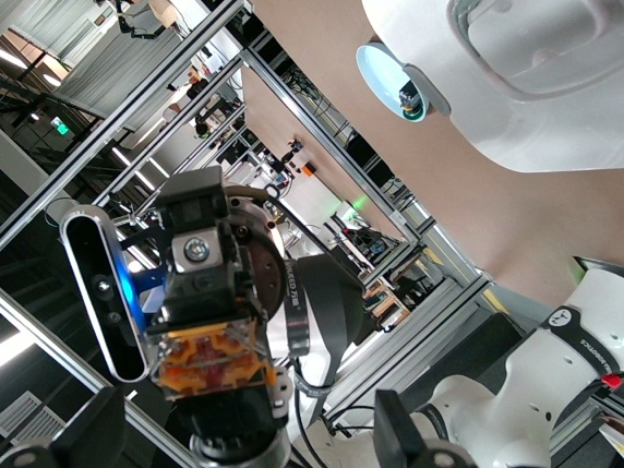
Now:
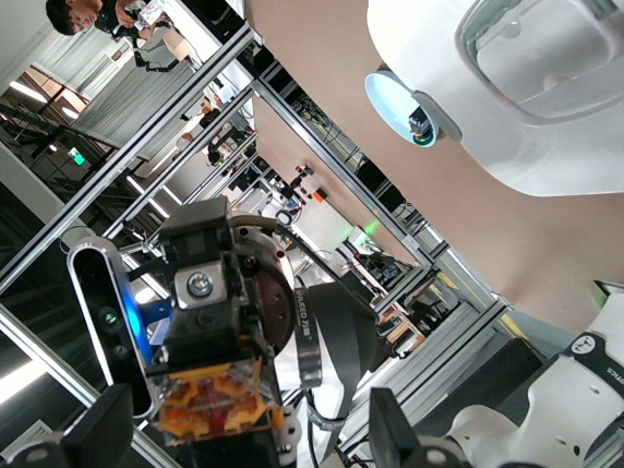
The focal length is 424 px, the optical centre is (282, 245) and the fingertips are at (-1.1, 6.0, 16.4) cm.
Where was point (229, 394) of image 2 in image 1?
[226, 352]
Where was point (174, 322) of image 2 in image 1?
[171, 285]
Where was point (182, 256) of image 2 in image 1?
[178, 223]
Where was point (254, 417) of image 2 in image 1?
[250, 373]
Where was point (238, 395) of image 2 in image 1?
[235, 352]
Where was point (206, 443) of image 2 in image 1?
[204, 398]
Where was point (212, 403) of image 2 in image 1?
[209, 360]
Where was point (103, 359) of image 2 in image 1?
[96, 326]
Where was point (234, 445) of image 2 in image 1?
[229, 400]
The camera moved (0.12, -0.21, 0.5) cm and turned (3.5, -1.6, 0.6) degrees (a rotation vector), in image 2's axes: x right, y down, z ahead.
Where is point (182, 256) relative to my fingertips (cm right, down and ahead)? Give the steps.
Match in image 1: (178, 223)
Lens distortion: small
Corrected for the turn = (178, 223) rotated by (-3.5, 1.6, -0.6) degrees = (191, 250)
Parallax in x = 191 − 182 = 9 px, too small to triangulate
Estimated depth ≈ 16.7 cm
Right of the camera = (x − centre x) × depth ÷ focal length = (182 − 282) × 16.7 ÷ 424 = -3.9 cm
Down from the camera = (y − centre y) × depth ÷ focal length = (256 − 245) × 16.7 ÷ 424 = 0.4 cm
From the fingertips = (right, down, depth) − fingertips = (-3.9, 0.4, 16.7) − (-1.1, 6.0, 16.4) = (-2.8, -5.6, 0.3) cm
Is that point where the fingertips would close? no
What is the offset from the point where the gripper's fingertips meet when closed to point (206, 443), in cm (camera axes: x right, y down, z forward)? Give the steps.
Match in image 1: (204, 398)
Lens distortion: small, but the shift is too small to rely on once the turn is undone
Estimated depth ≈ 16.4 cm
Right of the camera = (x − centre x) × depth ÷ focal length = (206 − 282) × 16.4 ÷ 424 = -2.9 cm
Down from the camera = (y − centre y) × depth ÷ focal length = (443 − 245) × 16.4 ÷ 424 = 7.7 cm
From the fingertips = (right, down, depth) − fingertips = (-2.9, 7.7, 16.4) − (-1.1, 6.0, 16.4) = (-1.8, 1.7, 0.0) cm
Is that point where the fingertips would close? maybe
